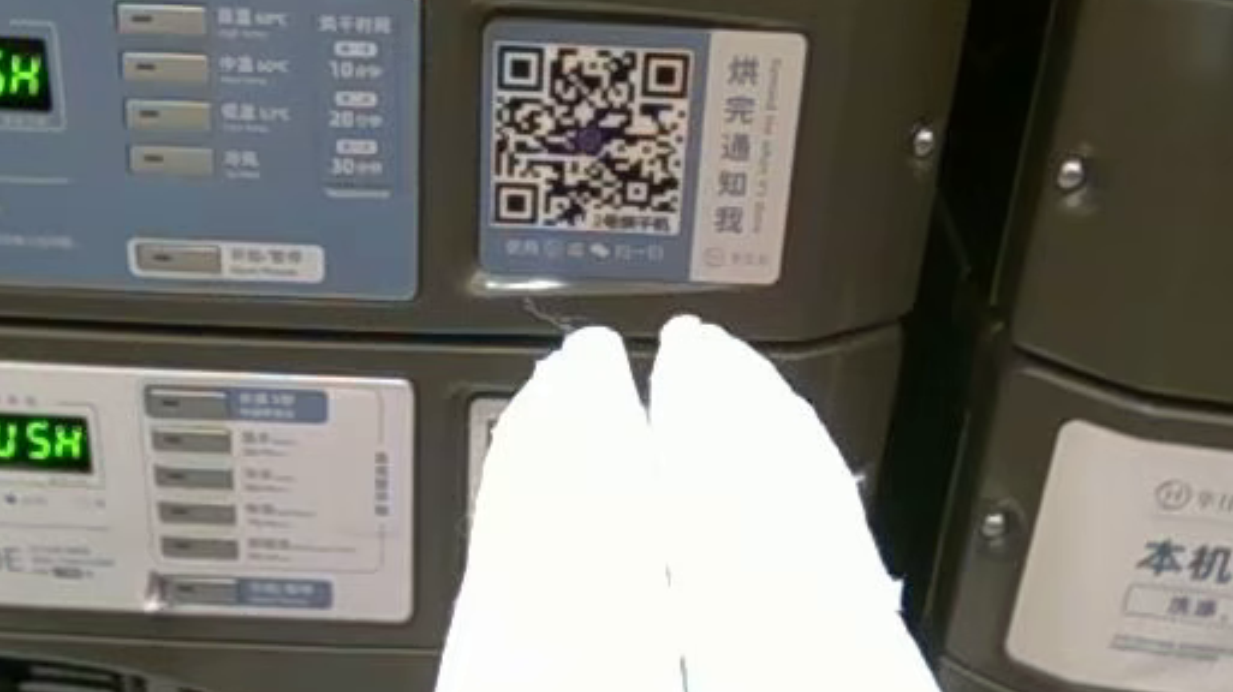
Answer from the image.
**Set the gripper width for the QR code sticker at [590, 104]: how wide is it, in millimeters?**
approximately 62 mm

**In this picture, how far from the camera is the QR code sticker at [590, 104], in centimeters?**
approximately 49.0 cm

